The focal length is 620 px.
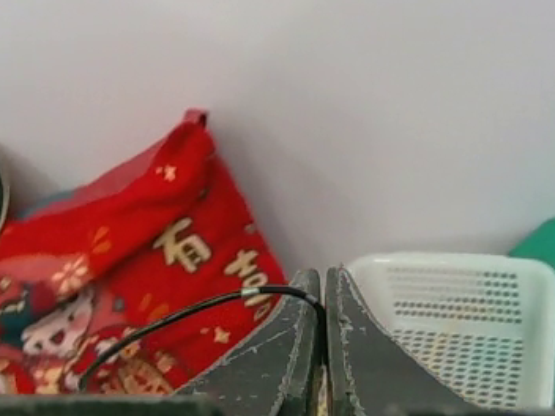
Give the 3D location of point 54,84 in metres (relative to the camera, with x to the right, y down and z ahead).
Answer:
(-0.280, -0.157, 0.806)

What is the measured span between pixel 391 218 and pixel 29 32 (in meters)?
0.515

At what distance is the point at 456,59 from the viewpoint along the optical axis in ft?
2.237

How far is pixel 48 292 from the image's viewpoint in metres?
0.741

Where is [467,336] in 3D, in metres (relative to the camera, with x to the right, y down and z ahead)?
(0.243, 0.164, 0.772)

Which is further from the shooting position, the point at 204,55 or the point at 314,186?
the point at 314,186

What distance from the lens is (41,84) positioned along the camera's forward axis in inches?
31.88

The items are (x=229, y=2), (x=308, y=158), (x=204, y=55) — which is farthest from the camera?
(x=308, y=158)

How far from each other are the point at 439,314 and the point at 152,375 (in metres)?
0.372

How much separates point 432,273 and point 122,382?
0.410 meters

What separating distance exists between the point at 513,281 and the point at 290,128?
13.03 inches

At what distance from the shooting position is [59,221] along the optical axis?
800mm

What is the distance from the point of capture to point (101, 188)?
0.834 metres

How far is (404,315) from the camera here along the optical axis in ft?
2.694

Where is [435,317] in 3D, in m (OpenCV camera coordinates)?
(0.209, 0.144, 0.799)

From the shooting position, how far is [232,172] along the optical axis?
84.6 centimetres

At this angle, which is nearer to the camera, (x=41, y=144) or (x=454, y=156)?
(x=454, y=156)

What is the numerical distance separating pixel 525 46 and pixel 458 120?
4.67 inches

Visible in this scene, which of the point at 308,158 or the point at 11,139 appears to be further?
the point at 11,139

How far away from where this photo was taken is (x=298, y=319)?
0.357ft

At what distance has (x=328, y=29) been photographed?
2.262 ft

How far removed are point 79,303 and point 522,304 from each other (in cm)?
53.7

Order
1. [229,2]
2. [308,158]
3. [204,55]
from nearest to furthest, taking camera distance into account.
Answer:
[229,2], [204,55], [308,158]
